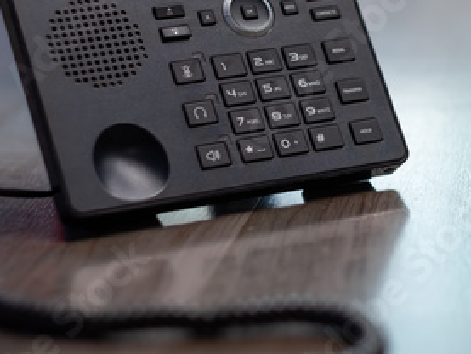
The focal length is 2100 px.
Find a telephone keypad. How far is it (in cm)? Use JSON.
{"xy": [284, 102], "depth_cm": 107.9}
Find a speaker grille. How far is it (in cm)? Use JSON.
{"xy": [96, 43], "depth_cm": 105.3}
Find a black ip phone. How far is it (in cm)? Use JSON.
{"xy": [182, 60], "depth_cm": 107.2}
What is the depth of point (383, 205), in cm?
105.3
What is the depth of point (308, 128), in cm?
107.6
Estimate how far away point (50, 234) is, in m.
1.018
